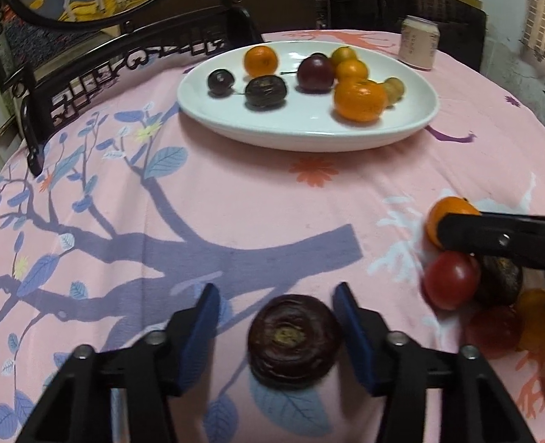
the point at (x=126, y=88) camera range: 318 mm
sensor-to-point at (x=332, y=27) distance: 858 mm
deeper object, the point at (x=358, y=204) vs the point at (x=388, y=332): The point at (x=358, y=204)
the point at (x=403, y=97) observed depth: 230 mm
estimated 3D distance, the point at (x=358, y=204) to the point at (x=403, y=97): 166 mm
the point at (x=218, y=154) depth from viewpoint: 192 mm
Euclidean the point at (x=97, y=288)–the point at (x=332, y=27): 1183 mm
